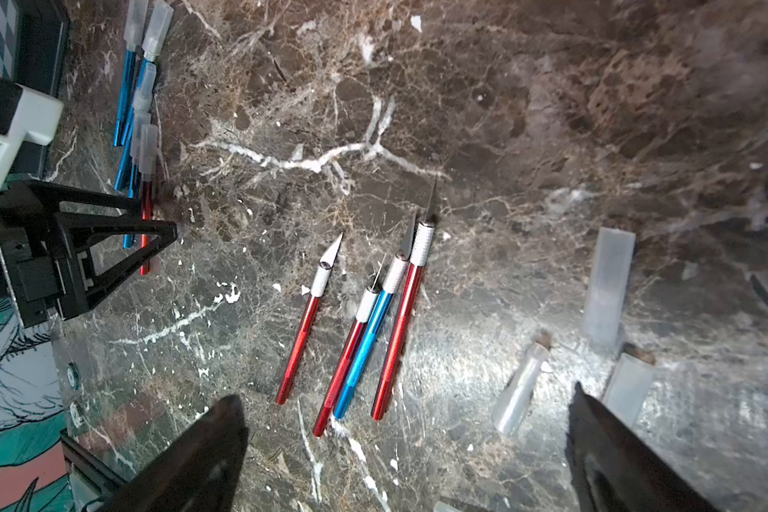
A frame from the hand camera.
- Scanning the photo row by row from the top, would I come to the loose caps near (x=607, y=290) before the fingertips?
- Yes.
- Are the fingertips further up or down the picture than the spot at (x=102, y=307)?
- Down.
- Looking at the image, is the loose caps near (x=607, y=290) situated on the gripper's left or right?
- Right.
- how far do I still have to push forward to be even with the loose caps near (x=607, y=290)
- Roughly 1.7 in.
